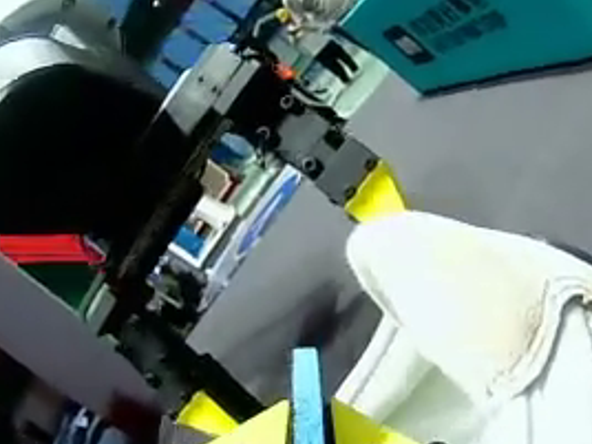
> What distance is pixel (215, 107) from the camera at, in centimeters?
Maybe 16.0 cm.
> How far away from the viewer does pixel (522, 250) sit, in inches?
It's about 3.3 in away.
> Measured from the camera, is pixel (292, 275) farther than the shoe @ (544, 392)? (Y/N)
Y
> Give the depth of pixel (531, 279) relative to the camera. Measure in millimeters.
Roughly 79 mm from the viewpoint.
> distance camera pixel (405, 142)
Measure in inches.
The depth is 20.8 in.
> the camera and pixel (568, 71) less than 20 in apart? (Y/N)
Y
